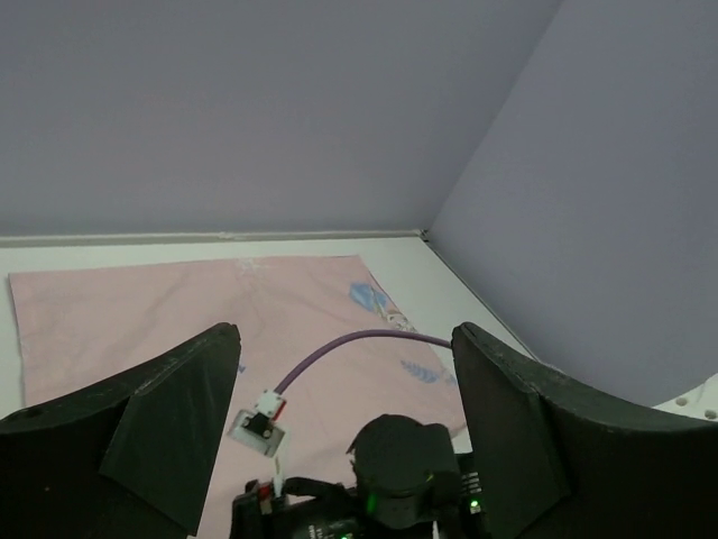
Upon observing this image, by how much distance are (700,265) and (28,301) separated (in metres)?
0.983

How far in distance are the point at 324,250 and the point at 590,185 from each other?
53.1 centimetres

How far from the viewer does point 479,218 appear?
1.038 meters

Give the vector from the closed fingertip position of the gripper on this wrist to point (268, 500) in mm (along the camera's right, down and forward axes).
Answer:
(-60, 142, 158)

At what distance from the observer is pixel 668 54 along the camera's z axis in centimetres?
71.9

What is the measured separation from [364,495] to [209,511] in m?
0.230

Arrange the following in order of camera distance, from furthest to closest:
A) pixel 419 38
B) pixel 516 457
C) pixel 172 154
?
1. pixel 419 38
2. pixel 172 154
3. pixel 516 457

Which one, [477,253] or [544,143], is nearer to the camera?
[544,143]

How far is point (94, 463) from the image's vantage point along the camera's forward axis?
69mm

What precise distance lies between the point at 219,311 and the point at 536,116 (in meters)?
0.738

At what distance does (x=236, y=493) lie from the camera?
45.9 cm

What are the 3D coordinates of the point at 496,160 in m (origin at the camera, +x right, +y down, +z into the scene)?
(0.303, -0.261, 0.988)

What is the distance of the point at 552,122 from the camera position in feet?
2.896

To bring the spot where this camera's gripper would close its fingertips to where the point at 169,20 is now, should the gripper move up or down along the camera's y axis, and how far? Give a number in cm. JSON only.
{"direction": "up", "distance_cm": 33.0}

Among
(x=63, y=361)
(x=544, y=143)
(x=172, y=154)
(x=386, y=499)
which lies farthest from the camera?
(x=544, y=143)

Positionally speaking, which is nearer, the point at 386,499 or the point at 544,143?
the point at 386,499

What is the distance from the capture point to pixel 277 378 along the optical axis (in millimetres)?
589

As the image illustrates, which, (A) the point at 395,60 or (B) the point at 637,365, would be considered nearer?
(A) the point at 395,60

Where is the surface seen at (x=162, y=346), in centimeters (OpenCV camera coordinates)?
(-25.4, 8.9, 55.5)

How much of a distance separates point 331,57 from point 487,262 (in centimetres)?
57.8

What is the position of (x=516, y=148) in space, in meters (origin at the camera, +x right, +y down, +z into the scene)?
(0.335, -0.276, 0.949)

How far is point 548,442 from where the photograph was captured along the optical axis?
0.234 ft

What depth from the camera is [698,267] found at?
717 millimetres

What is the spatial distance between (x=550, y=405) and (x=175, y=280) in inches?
25.87

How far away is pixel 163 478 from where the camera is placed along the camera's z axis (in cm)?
9.2

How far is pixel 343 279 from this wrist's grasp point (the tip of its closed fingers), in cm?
68.0

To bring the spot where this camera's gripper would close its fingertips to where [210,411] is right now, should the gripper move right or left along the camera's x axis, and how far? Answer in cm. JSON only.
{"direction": "left", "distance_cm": 3.6}
